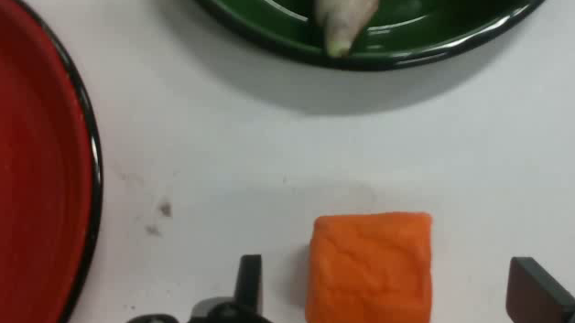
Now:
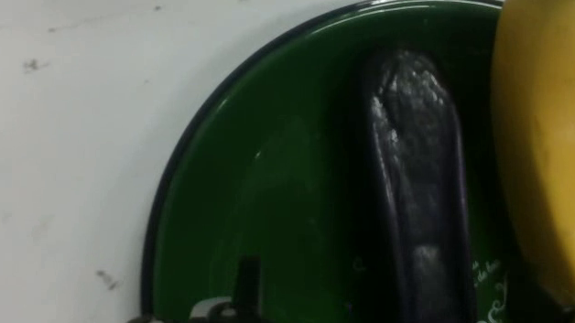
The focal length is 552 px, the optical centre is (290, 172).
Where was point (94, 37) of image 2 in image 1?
out of view
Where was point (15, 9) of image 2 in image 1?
out of view
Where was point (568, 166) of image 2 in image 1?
out of view
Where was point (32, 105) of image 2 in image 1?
out of view
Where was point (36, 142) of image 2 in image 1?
out of view
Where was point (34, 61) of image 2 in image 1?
out of view
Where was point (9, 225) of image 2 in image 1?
out of view
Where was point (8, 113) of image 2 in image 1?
out of view
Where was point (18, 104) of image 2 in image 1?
out of view
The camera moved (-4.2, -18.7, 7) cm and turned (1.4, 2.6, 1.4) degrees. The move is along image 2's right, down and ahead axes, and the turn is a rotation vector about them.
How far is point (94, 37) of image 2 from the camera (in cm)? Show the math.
Same point in image 1: out of view, so can't triangulate
Depth ≈ 26.1 cm
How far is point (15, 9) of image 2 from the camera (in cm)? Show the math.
Same point in image 1: out of view, so can't triangulate
Depth ≈ 26.4 cm
